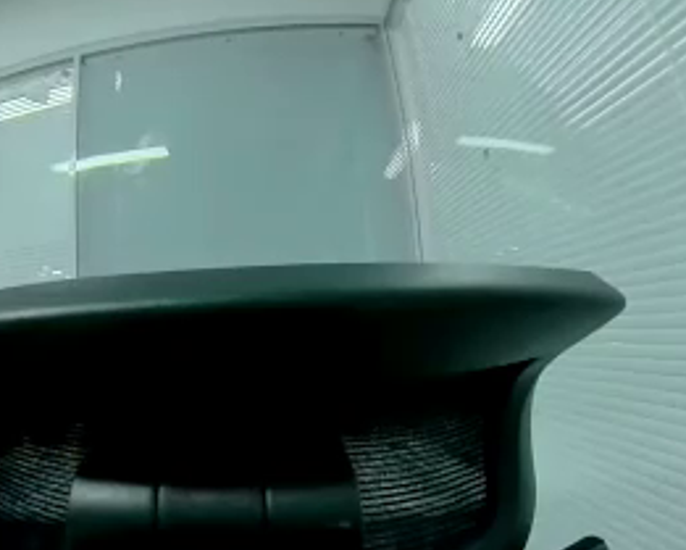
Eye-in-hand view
Q1. Give me the depth of the spot at pixel (x=511, y=43).
A1. 90 cm.

Q2. please estimate depth for the spot at pixel (x=56, y=217)
A2. 127 cm.

Q3. Taking the spot at pixel (x=463, y=211) as the closer one, how much farther is the spot at pixel (x=235, y=169)?
A3. 25 cm.

Q4. What's the camera's distance to the spot at pixel (x=88, y=1)?
A4. 147 cm.

Q5. distance camera the spot at pixel (x=269, y=135)
A5. 149 cm.

Q6. How far back from the lens is the spot at pixel (x=93, y=172)?
A6. 133 cm.

